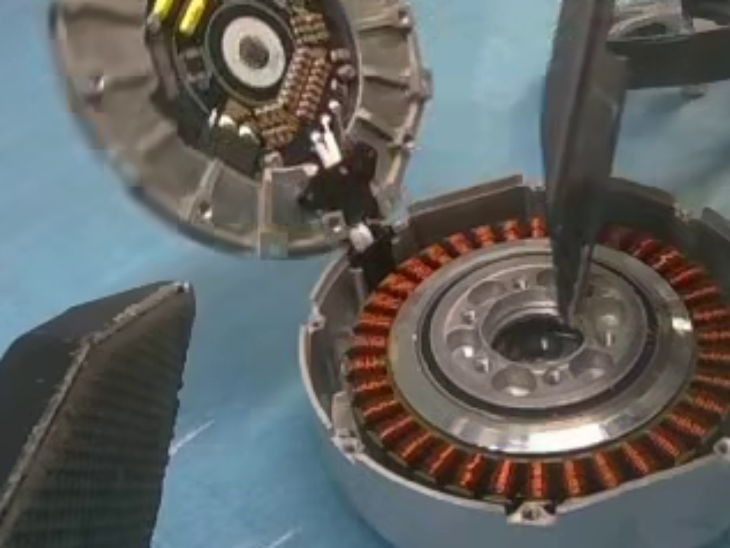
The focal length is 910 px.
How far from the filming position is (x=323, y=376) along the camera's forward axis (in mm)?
180

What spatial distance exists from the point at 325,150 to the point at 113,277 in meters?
0.10

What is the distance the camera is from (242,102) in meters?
0.19

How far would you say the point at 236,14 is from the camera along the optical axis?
18.9cm

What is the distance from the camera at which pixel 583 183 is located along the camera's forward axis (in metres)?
0.17

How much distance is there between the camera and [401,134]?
0.667 feet

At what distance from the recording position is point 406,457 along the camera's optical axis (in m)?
0.16

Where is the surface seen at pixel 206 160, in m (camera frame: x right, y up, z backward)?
(-0.033, 0.024, -0.187)

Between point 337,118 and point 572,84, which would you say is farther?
point 337,118

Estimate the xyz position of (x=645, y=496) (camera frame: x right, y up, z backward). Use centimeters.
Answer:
(4.6, -3.7, -14.8)

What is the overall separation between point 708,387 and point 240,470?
0.324ft

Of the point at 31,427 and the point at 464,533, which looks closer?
the point at 31,427

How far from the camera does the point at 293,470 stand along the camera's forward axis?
0.640 ft

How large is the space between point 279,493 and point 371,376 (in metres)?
0.04

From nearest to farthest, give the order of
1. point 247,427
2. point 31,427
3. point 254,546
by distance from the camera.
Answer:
point 31,427, point 254,546, point 247,427

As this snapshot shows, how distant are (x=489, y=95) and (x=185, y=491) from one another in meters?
0.17

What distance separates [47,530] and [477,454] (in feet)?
0.33

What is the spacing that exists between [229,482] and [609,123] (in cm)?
10.9

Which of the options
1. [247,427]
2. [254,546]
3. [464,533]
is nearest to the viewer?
[464,533]

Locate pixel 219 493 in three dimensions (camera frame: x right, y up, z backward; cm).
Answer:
(-3.1, -4.7, -19.4)

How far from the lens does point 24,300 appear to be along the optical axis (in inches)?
10.20

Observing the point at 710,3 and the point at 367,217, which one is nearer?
the point at 710,3

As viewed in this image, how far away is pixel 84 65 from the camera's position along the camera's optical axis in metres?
0.17
